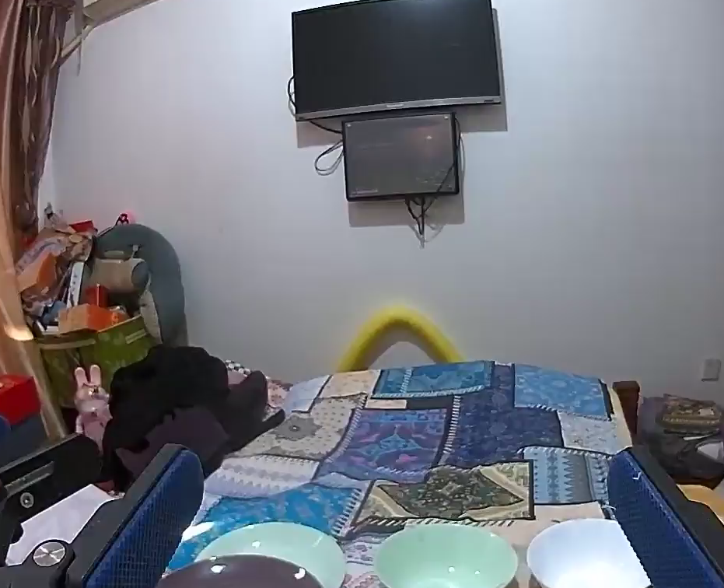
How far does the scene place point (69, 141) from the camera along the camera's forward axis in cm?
192.7

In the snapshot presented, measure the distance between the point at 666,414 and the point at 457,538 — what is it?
1.286m

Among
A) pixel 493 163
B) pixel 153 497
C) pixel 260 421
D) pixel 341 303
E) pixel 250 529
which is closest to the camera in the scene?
pixel 153 497

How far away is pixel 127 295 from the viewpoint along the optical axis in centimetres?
173.6

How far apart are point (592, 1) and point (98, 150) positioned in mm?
2123

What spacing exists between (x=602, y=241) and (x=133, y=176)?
1.886 meters

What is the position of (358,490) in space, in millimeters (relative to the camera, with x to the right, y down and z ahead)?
(-8, 278, 646)

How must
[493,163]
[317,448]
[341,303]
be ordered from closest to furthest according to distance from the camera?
[317,448] < [493,163] < [341,303]

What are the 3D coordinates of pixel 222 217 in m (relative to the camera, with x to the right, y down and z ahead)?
(-0.545, -0.301, 1.813)

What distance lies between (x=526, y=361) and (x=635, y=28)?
1.320 meters

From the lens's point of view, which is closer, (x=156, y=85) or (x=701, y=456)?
(x=701, y=456)

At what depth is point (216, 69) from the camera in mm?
1710

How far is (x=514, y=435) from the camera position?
738 mm

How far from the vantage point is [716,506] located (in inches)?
15.28

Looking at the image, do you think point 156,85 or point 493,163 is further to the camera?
point 156,85

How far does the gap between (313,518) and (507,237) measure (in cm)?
126.2

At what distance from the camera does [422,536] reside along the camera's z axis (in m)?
0.469

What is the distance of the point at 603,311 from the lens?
5.155 ft

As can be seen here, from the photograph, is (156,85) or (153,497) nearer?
(153,497)

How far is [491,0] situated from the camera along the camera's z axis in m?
1.436

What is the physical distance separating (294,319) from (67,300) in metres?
0.921

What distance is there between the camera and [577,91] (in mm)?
1440

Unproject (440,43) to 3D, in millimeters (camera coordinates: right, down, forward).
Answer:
(247, -847, 1452)
